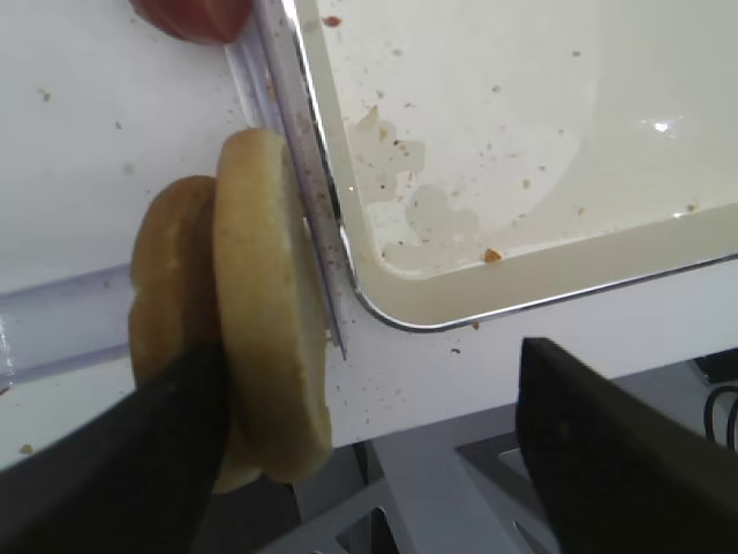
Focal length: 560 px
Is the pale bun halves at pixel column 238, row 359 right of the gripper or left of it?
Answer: left
